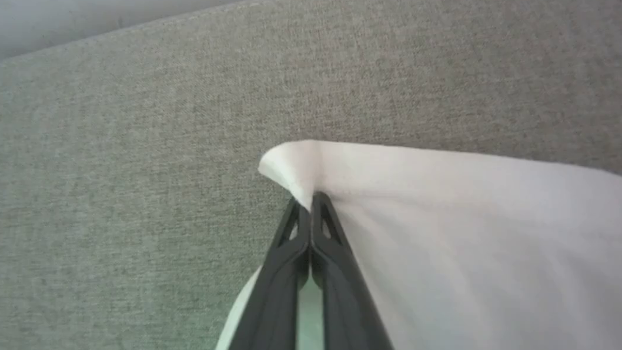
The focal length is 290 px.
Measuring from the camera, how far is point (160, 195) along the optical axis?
0.124 meters

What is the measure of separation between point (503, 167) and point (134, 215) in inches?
5.80

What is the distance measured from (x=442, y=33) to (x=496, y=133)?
5.1 cm

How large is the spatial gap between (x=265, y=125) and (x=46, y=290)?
114 millimetres

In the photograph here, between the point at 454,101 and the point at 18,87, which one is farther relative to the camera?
the point at 18,87

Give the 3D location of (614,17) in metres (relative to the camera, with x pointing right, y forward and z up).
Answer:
(0.138, 0.117, 0.071)

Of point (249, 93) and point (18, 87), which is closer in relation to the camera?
point (249, 93)

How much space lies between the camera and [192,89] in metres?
0.134

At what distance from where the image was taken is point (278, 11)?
0.460ft

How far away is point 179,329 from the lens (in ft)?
0.367

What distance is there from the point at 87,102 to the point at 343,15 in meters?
0.131

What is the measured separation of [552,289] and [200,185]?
132 millimetres

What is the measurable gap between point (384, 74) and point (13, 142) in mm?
182

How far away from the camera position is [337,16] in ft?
0.442

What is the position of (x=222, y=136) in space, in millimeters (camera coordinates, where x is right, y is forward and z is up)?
(-38, 126, 16)

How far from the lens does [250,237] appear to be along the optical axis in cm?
11.5

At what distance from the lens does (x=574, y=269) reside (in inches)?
3.65

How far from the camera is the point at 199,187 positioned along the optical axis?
0.122m

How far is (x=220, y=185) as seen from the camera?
4.76 inches

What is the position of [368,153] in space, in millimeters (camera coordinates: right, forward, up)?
(22, 113, 8)
